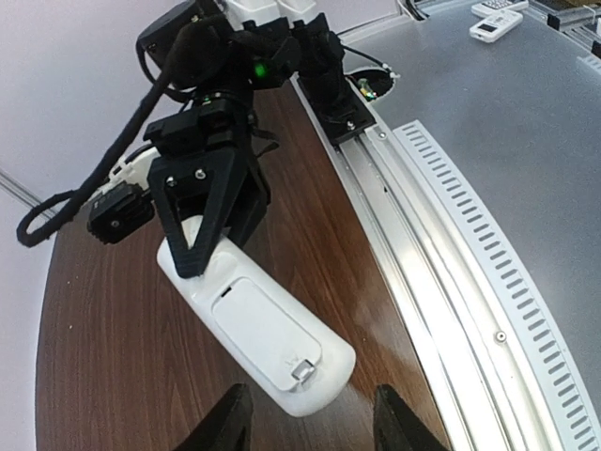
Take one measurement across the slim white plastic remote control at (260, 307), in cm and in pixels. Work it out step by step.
Real span ≈ 4.3 cm
Opposite edges: (223, 345), (281, 287)
Apparent span = √((281 - 223)² + (345 - 287)²) = 82 px
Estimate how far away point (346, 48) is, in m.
0.514
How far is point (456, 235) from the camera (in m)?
0.292
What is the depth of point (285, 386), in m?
0.130
